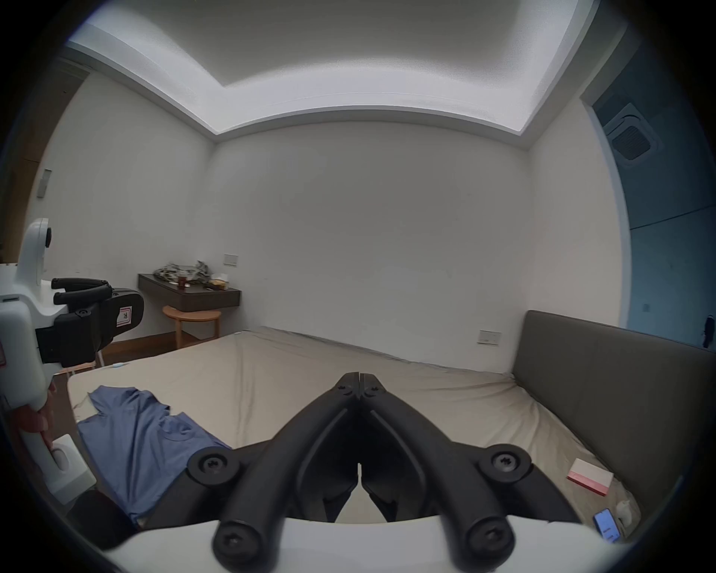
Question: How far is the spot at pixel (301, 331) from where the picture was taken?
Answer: 1.58 meters.

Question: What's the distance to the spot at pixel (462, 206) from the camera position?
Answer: 1.34 meters.

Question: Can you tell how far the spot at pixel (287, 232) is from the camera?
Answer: 1.59 meters.

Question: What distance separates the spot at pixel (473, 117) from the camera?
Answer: 1.16 meters.

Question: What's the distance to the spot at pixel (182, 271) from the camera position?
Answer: 1.41 meters.

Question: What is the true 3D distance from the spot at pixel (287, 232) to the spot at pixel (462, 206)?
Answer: 1.34 meters.

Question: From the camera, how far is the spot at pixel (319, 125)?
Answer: 1.54 meters.

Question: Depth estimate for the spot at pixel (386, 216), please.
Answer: 1.45 meters.

